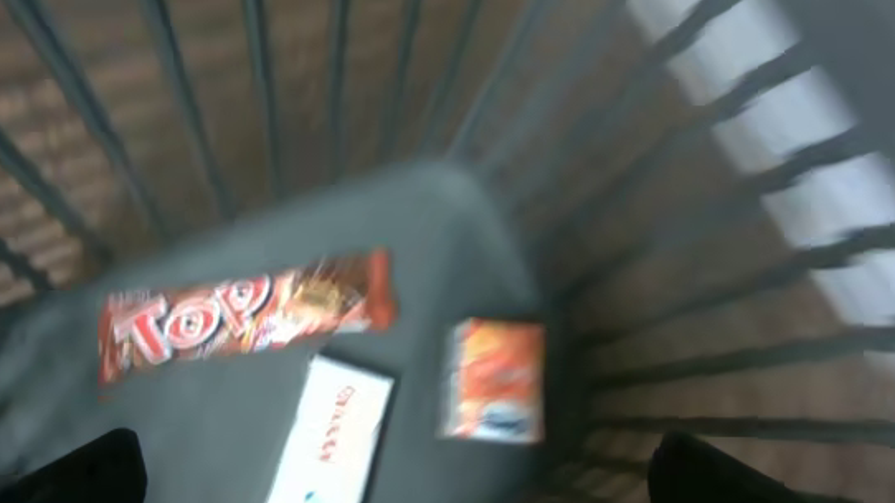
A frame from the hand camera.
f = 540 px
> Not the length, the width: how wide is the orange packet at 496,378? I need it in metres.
0.059
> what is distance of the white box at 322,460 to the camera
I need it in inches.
12.3
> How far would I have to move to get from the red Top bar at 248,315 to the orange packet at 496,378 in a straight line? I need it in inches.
6.3
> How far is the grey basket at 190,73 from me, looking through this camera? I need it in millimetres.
216
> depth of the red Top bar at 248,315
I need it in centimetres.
33.9
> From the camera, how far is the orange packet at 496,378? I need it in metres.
0.332
